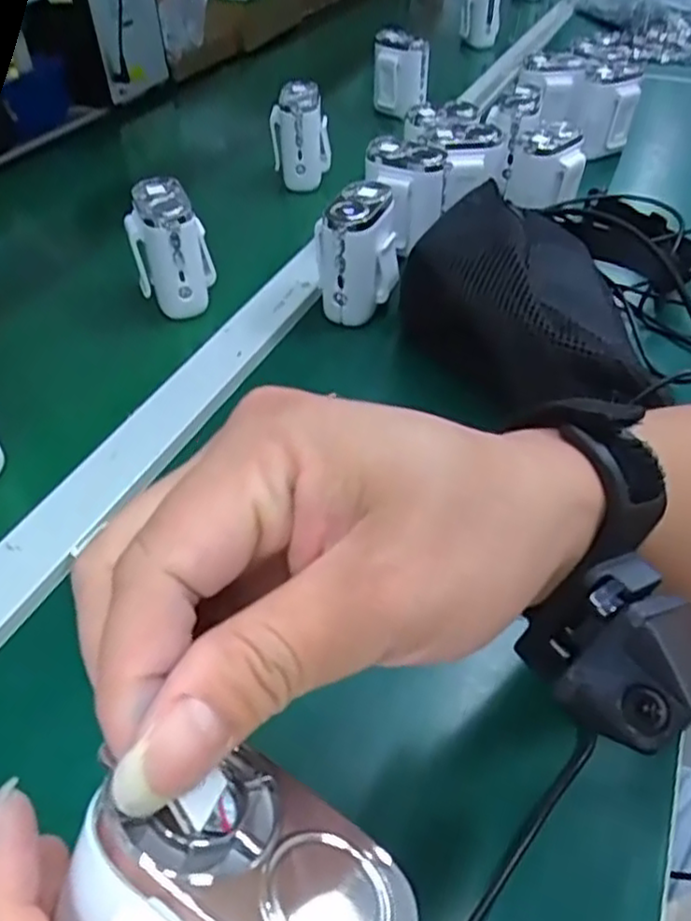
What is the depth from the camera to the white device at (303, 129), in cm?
67.8
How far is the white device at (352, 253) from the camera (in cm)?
50.5
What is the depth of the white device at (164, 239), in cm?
51.3
